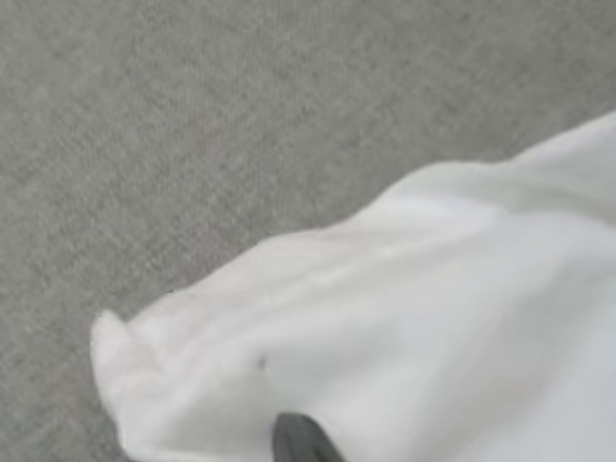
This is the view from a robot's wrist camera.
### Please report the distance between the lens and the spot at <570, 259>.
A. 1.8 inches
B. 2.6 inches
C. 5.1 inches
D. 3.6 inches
C

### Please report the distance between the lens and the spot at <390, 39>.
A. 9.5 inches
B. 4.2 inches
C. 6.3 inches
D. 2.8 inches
C

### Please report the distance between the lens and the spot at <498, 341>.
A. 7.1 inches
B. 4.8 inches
B

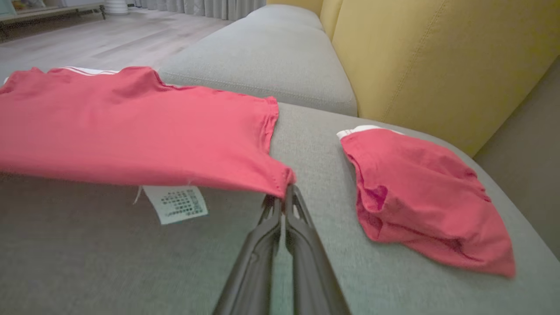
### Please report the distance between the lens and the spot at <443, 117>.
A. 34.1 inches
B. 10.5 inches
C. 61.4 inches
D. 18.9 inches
D

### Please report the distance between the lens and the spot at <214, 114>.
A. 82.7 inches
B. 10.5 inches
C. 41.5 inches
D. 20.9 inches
B

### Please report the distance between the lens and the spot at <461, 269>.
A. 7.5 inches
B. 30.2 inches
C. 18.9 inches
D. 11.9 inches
A

